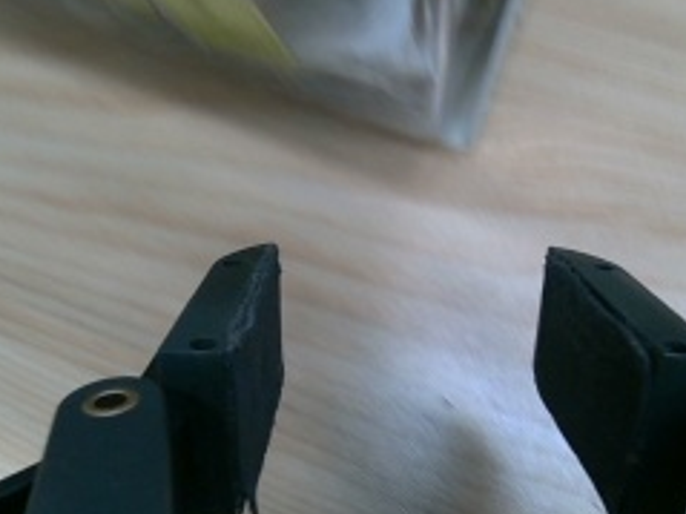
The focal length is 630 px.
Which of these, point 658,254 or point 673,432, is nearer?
point 673,432

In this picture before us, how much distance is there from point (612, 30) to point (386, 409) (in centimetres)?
13.9

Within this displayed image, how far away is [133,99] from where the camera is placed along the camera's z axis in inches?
6.59

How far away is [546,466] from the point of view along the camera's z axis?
4.73 inches

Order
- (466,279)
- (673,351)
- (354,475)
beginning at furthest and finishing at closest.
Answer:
(466,279) > (354,475) > (673,351)

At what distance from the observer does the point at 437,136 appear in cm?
15.8

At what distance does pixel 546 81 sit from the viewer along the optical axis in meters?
0.176

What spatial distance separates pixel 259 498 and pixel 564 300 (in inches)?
2.62

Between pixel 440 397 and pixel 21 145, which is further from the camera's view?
pixel 21 145

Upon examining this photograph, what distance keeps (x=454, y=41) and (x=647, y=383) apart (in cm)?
10.1

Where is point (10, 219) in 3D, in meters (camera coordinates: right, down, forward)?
(-0.077, -0.009, 0.147)

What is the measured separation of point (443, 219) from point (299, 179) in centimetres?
3.7

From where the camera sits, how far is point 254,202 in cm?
15.2

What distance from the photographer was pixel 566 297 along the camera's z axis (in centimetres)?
9.3

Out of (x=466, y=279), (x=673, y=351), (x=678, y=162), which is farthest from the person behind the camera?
(x=678, y=162)

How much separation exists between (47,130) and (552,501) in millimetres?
146

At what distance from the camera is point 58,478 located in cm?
5.6

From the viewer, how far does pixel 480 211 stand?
0.152 metres

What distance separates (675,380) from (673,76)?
0.461ft

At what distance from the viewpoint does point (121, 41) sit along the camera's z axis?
179mm

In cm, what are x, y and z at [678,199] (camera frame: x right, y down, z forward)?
(8.5, -1.5, 15.6)

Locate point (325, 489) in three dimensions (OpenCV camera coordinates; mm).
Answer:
(-3, 44, 117)
